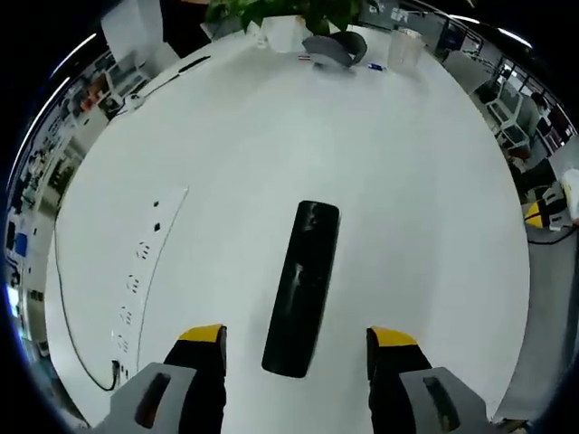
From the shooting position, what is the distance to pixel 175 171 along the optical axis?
8.01 inches

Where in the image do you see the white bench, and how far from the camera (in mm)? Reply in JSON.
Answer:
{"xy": [407, 199], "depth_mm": 183}

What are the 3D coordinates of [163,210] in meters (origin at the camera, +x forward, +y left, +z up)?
(0.185, 0.162, 0.028)

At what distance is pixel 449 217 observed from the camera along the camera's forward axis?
17.6 cm

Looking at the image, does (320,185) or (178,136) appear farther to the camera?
(178,136)

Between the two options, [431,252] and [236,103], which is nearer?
[431,252]

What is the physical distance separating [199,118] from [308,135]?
0.19 metres

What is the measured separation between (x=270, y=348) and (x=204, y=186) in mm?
177

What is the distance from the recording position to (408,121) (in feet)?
0.75

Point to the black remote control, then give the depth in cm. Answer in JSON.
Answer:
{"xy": [303, 286], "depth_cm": 14.6}

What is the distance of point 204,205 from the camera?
0.18 metres

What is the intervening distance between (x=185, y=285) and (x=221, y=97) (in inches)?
12.31

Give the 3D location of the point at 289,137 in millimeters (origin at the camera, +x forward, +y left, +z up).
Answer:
(212, 12, 116)

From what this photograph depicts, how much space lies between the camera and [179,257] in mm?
167

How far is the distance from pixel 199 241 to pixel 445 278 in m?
0.26

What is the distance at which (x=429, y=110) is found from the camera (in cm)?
24.8

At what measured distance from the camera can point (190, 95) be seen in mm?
275

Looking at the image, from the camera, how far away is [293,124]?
22.1 centimetres

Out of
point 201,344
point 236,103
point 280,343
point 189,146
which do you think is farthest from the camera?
point 236,103
